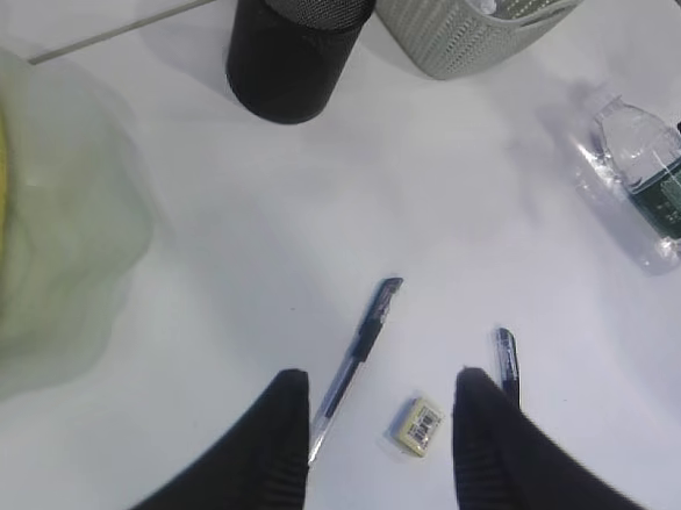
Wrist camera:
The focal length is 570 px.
Question: For the TCP to reach the basket at column 450, row 40, what translation is needed in the TCP frame in centimeters?
Answer: right: 5.4 centimetres; up: 7.2 centimetres; forward: 35.9 centimetres

